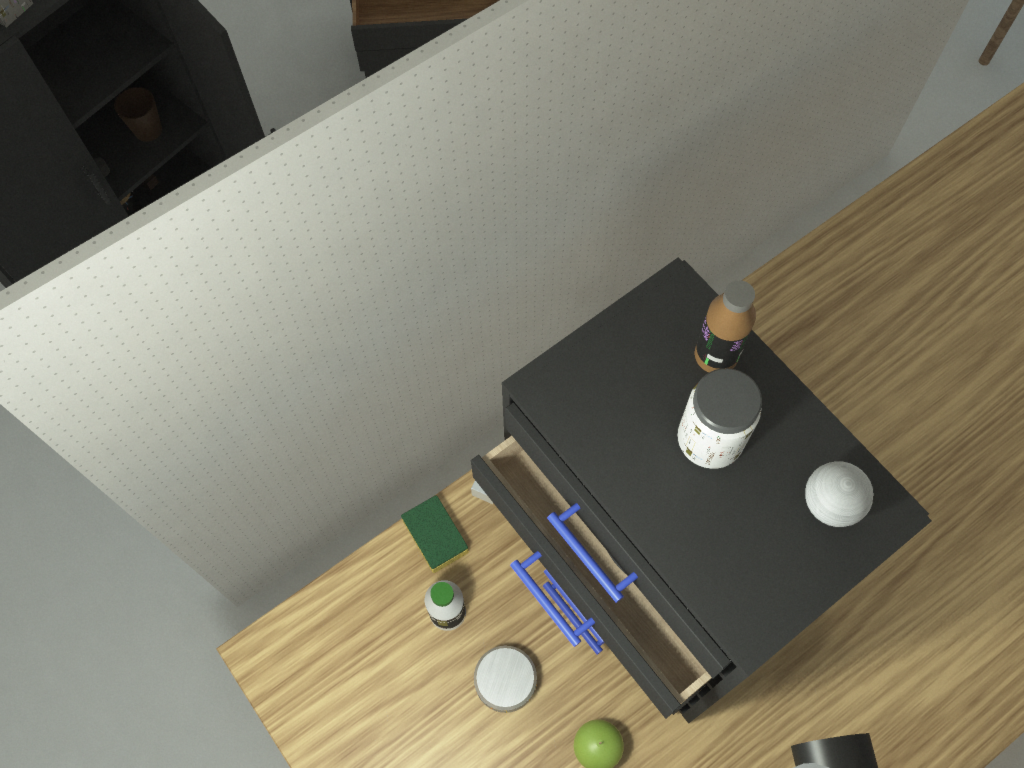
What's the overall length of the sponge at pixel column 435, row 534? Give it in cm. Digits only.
10
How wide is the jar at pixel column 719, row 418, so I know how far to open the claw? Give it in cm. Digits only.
7
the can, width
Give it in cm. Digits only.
8
